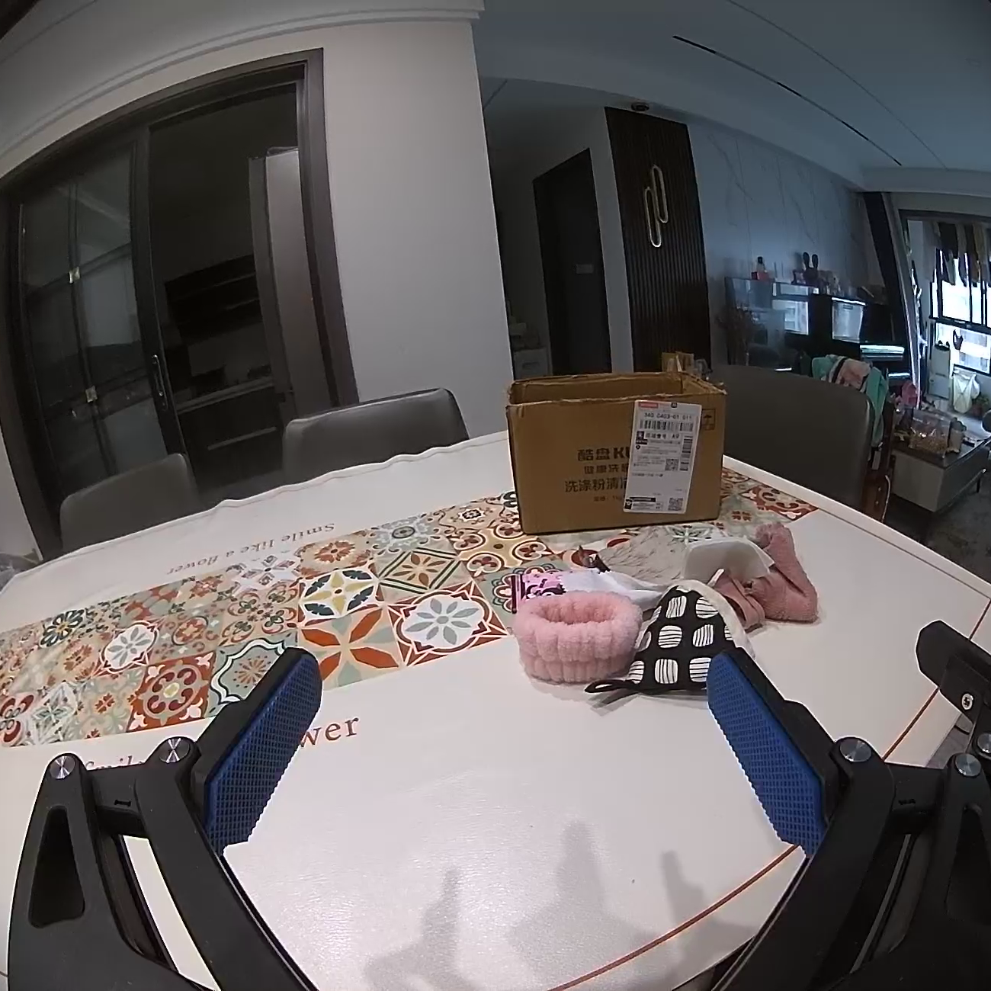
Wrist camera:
* **true width of the fluffy pink headband (millimeters):** 83
* **point-to-point distance the white table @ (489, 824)–the fluffy pink headband @ (575, 637) (millimeters):** 131
* **lens-to-white table distance (millimeters):** 225
